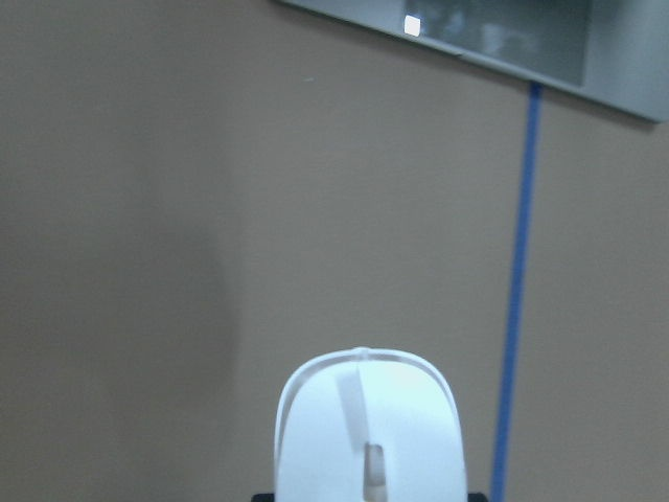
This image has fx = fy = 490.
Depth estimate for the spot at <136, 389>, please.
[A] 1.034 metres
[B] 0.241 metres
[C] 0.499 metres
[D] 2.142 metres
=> [B] 0.241 metres
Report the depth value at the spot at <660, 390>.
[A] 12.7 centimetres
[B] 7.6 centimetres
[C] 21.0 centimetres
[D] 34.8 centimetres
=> [D] 34.8 centimetres
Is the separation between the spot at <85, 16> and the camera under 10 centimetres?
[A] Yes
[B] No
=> [B] No
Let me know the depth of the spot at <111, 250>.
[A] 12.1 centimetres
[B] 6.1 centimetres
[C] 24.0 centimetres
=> [C] 24.0 centimetres
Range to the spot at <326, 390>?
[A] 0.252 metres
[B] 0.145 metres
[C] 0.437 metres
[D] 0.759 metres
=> [B] 0.145 metres
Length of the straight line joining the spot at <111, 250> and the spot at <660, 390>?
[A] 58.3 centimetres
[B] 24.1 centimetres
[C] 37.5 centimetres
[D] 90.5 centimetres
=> [C] 37.5 centimetres
